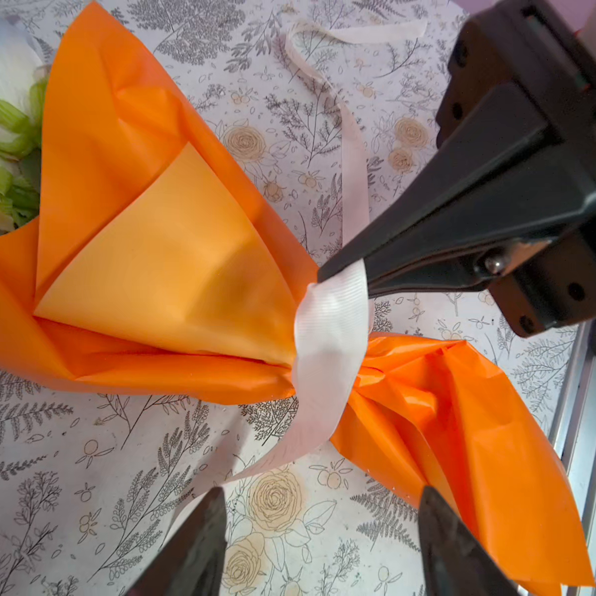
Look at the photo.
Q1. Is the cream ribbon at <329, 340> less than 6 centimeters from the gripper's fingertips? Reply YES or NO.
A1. YES

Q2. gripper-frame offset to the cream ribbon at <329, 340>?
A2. 0.3 centimeters right, 2.9 centimeters up, 3.5 centimeters forward

